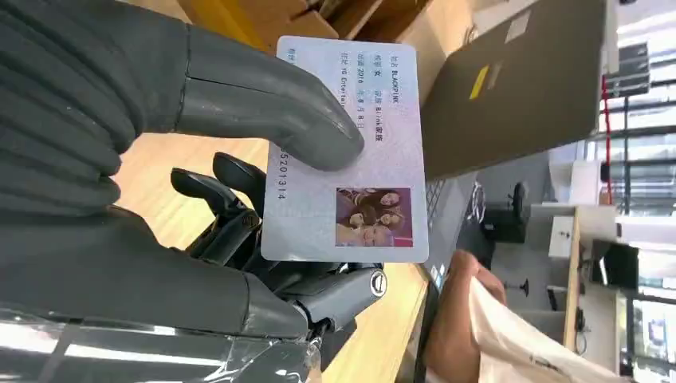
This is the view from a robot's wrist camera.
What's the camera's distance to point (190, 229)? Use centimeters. 27.4
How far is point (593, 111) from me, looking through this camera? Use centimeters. 30.2
